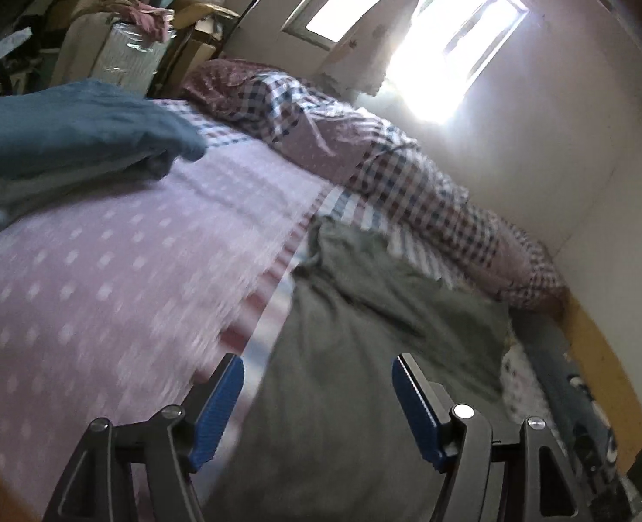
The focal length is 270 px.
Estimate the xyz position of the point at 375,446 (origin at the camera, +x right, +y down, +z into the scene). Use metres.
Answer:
(0.044, 0.144, 0.172)

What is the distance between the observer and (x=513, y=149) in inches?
43.65

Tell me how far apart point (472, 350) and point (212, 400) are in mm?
499

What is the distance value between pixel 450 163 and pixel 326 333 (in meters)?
1.333

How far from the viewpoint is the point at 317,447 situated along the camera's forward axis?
0.494 ft

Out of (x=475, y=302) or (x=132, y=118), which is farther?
(x=475, y=302)

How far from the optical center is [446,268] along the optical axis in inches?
31.25

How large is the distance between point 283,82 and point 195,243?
75.8 centimetres

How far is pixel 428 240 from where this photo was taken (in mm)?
892

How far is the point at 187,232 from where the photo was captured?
0.786 ft

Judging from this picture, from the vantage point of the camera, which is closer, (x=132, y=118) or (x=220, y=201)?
(x=132, y=118)

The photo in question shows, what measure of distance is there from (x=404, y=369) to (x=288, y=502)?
0.403 feet

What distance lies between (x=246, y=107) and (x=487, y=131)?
1.193 m

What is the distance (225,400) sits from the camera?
84mm

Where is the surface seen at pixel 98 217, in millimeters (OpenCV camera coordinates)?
(-200, -46, 180)

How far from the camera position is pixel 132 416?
0.106 m

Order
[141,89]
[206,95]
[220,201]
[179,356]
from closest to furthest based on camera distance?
[179,356]
[220,201]
[206,95]
[141,89]

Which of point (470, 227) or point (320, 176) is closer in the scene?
point (320, 176)

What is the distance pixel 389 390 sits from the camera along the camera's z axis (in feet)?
0.736

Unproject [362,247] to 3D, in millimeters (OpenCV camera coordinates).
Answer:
(74, -26, 481)

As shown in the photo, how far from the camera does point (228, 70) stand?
2.319 ft

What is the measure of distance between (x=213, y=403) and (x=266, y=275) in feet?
0.632

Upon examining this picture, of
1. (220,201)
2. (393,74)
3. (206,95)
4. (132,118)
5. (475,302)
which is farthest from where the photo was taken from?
(393,74)
